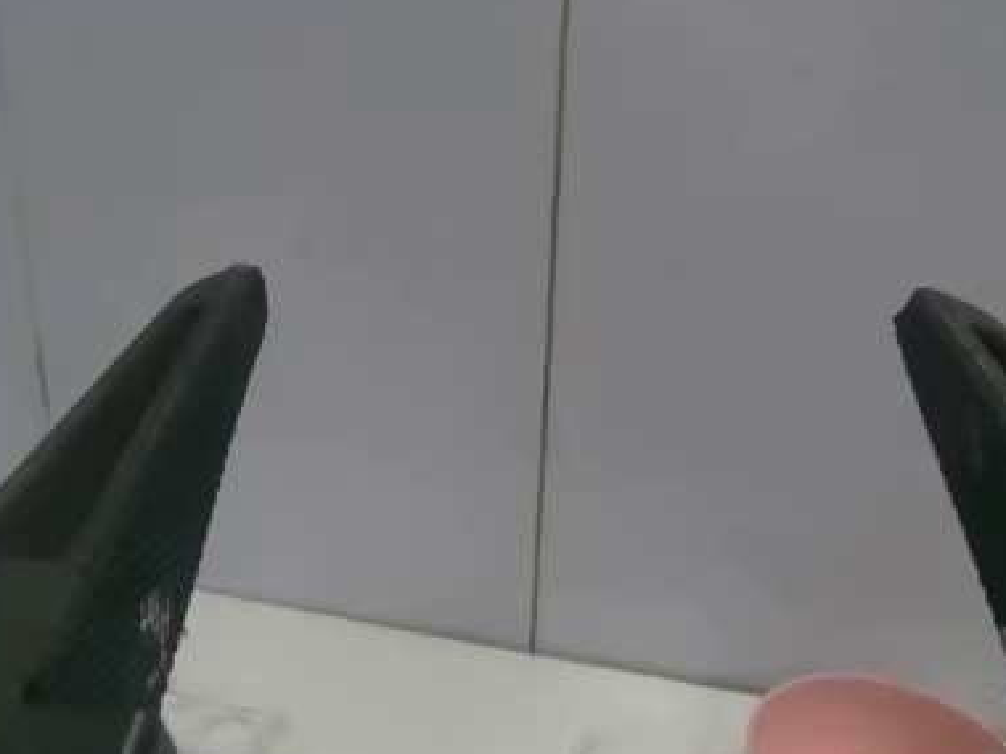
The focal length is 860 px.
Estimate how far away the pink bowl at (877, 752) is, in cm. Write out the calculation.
True size ≈ 13.8 cm
Edges: (747, 737), (1001, 742)
Size in pixels = √((1001 - 747)² + (742 - 737)²) = 254 px
Depth = focal length · true size / size in pixels = 860 · 13.8 / 254 = 46.7 cm
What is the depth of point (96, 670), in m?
0.073
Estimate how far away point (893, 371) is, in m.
0.513
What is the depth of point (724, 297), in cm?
52.2
